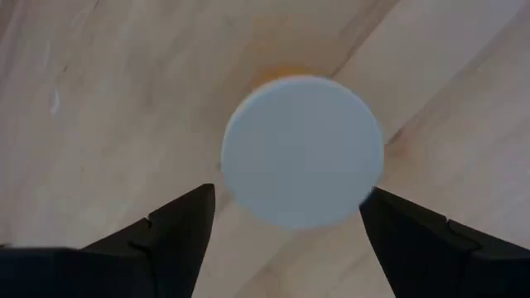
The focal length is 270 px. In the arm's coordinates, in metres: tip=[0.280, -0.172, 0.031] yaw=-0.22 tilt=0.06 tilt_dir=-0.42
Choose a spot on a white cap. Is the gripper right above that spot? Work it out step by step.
White cap: pixel (302, 153)
Where the gripper would land: (291, 198)
Error right in the picture ≈ -0.001 m
Error up in the picture ≈ 0.028 m
Picture right, in the arm's axes = (cos(yaw), sin(yaw)) = (cos(-0.22), sin(-0.22)) = (0.976, -0.218)
Picture up, in the arm's axes = (-sin(yaw), cos(yaw)) = (0.218, 0.976)
Move = error right × picture right + error up × picture up = -0.001 × (0.976, -0.218) + 0.028 × (0.218, 0.976) = (0.005, 0.028) m
New position = tip + move = (0.280, -0.172) + (0.005, 0.028) = (0.285, -0.144) m
Distance to move = √(0.005² + 0.028²) = 0.028 m
Lined up (within 0.02 m)? 0.028 ≥ 0.02, so no
